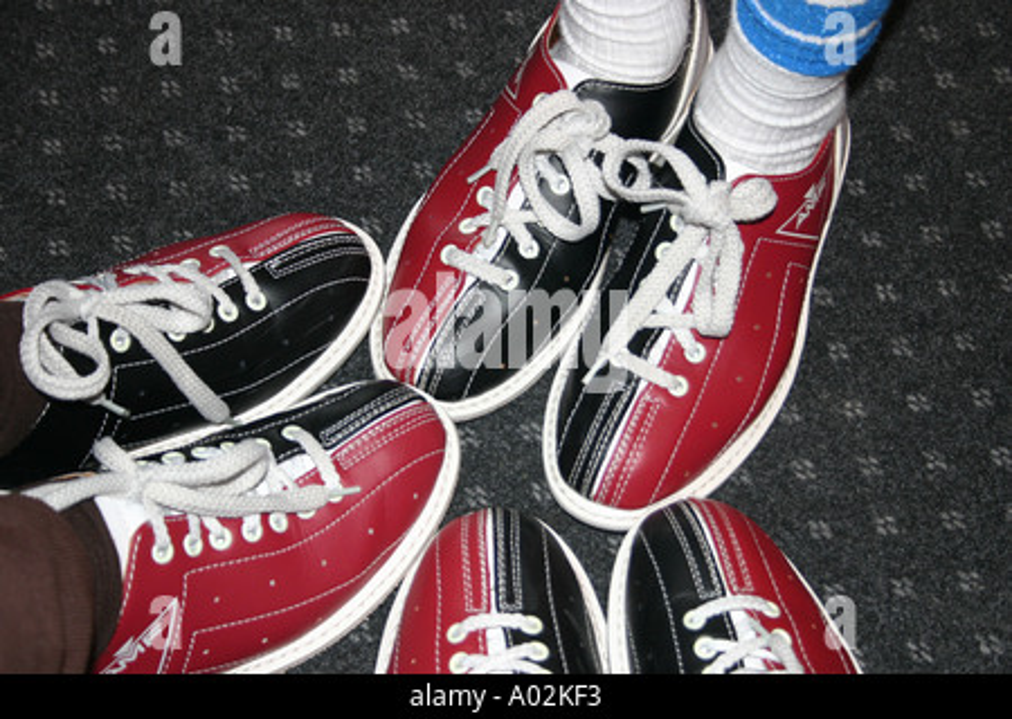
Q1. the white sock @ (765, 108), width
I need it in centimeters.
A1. Approximately 6.8 centimetres.

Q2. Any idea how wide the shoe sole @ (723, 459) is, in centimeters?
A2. Approximately 11.0 centimetres.

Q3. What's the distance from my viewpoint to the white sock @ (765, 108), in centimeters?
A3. Approximately 71.7 centimetres.

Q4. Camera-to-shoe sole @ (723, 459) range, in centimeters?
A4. Approximately 78.7 centimetres.

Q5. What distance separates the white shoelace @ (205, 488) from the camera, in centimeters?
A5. Approximately 72.5 centimetres.

